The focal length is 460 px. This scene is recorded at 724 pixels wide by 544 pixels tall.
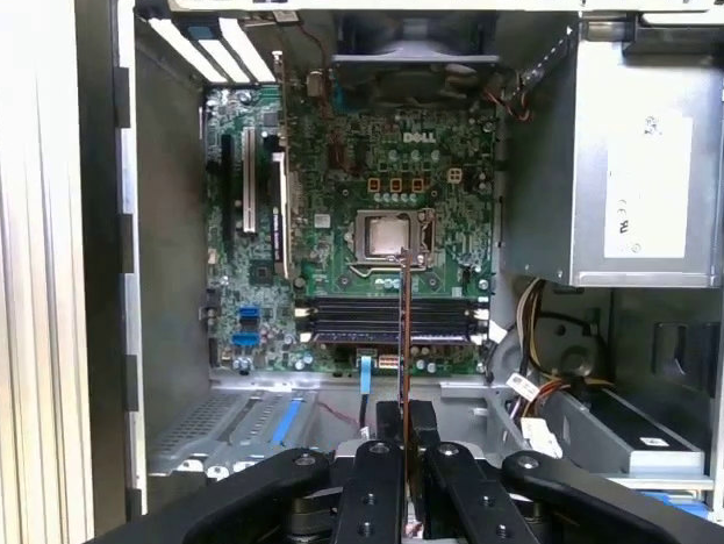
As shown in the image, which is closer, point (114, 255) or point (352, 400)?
point (114, 255)

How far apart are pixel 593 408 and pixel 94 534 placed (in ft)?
1.058

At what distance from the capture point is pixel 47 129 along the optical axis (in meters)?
0.412

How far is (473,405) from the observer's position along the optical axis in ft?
1.350

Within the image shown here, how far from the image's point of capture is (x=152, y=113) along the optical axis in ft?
1.024

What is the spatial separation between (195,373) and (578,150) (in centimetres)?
32.3

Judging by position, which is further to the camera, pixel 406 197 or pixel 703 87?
pixel 406 197

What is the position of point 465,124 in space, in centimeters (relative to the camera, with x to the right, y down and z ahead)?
(8.6, -12.2, 38.3)

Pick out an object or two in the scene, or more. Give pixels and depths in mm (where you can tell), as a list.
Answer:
- ram (403, 344)
- processor (388, 237): 387 mm

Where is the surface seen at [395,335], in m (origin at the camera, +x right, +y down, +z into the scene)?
(0.028, 0.053, 0.383)

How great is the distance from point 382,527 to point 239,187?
34.7cm

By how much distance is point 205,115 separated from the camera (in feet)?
1.283

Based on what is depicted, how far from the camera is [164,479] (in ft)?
0.872

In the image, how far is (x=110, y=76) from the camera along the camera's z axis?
23.8 centimetres

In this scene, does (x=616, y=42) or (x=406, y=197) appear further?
(x=406, y=197)

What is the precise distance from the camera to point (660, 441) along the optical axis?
26.4 cm

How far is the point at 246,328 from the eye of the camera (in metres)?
0.399

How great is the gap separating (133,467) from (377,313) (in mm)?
209
